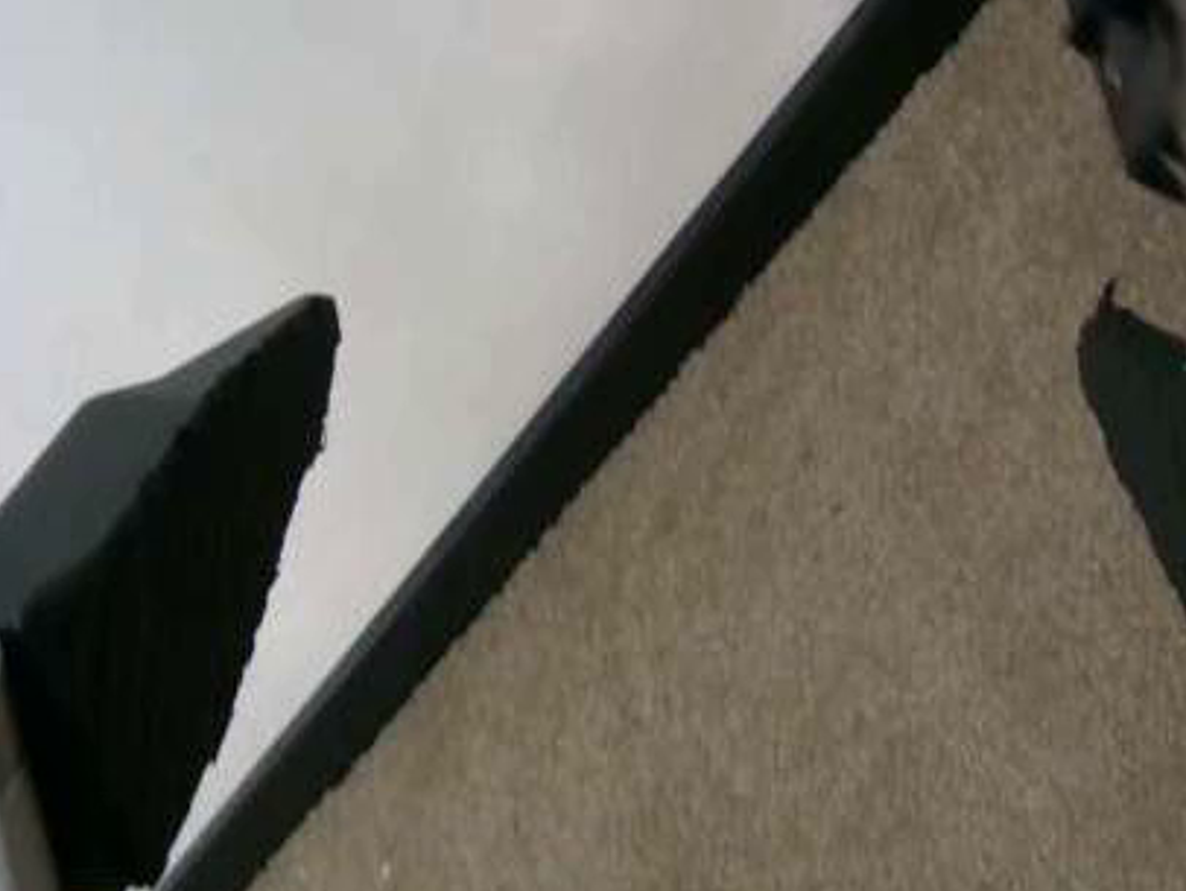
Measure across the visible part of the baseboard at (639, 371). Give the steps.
True span ≈ 4.6 cm
Endpoints: (596, 337), (663, 390)
Span in pixels = √((663 - 596)² + (390 - 337)²) = 85 px
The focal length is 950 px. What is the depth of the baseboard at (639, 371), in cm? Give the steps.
Depth = focal length · true span / span in pixels = 950 · 4.6 / 85 = 51.4 cm
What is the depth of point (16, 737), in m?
0.070
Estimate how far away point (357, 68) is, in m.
0.389
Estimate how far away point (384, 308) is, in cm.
44.7
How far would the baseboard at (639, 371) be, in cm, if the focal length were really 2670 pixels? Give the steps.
Depth = focal length · true span / span in pixels = 2670 · 4.6 / 85 = 144.5 cm
